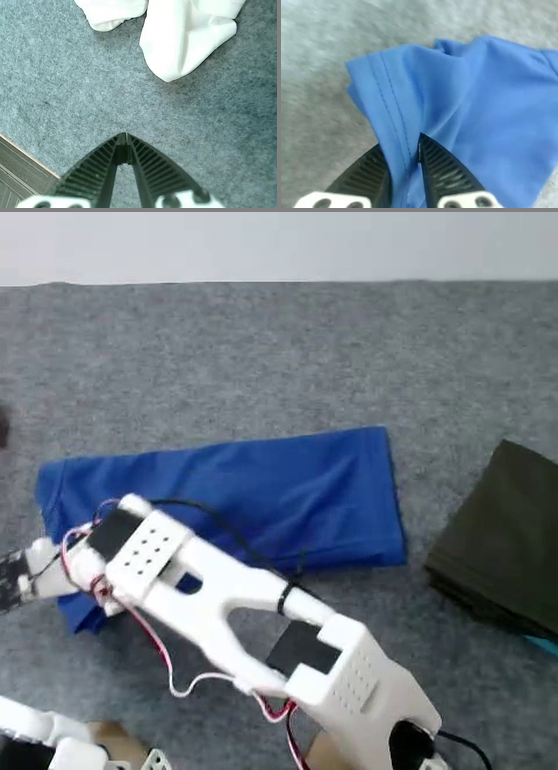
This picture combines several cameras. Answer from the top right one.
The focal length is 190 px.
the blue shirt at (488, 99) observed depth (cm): 14.9
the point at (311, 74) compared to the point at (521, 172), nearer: point at (311, 74)
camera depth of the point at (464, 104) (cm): 14.5
